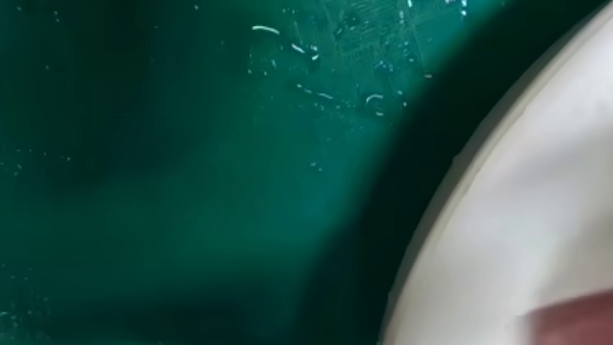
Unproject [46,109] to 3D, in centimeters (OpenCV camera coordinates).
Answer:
(-3.7, -0.9, 8.2)

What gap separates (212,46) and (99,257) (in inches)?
1.49

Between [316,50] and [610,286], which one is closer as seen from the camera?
[316,50]

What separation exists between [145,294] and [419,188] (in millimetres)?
51

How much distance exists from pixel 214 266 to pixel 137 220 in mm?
15

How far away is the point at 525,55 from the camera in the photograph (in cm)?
9.3

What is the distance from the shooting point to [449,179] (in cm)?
9.6

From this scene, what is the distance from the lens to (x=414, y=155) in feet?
0.31

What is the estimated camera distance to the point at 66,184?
0.09 m

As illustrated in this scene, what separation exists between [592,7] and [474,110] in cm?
2.8

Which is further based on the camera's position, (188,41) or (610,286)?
(610,286)

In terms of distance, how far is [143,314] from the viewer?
0.09m

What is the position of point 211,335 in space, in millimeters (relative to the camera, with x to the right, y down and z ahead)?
(-17, 29, 96)

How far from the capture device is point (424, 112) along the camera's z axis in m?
0.09

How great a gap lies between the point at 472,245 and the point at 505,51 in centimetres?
3.6

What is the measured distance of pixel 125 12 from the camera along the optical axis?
0.265ft

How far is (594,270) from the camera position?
0.347ft

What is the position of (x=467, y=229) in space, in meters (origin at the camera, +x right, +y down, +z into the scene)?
(0.030, 0.011, 0.098)

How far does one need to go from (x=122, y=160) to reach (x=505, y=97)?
0.07m

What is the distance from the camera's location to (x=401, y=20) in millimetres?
87
